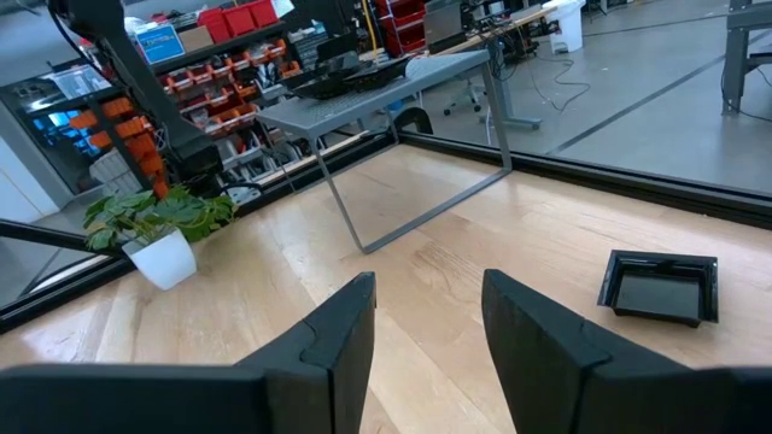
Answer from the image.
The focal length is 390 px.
Q: fingertips to the small square black plate seen at x=660, y=285, forward component along the approach axis only? Roughly is fine.
A: 138 mm
Q: Operator question: how far should I jog the arm left/right and up/down to center on the small square black plate seen at x=660, y=285? Roughly is fine.
A: right 177 mm, then down 81 mm
